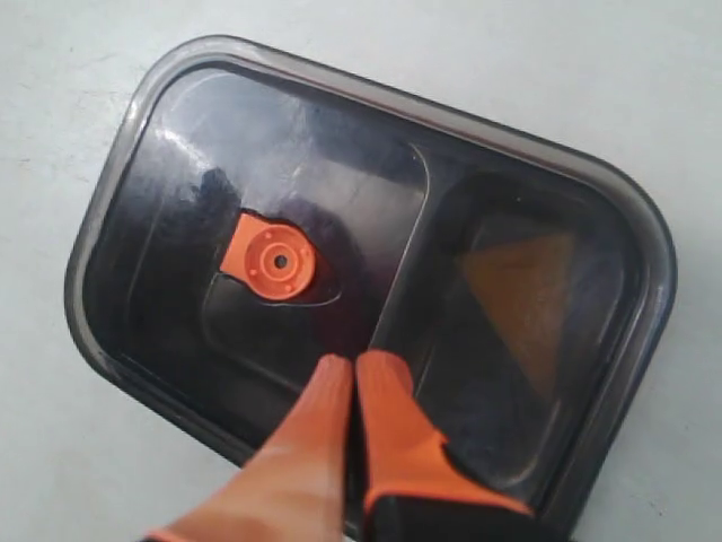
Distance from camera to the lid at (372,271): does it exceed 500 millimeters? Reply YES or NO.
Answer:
NO
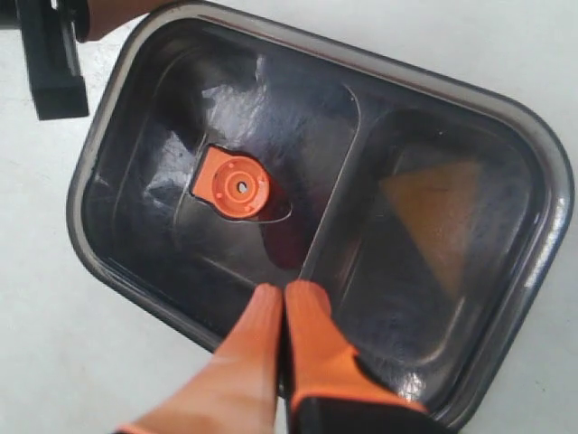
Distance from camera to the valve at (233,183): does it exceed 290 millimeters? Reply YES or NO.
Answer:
NO
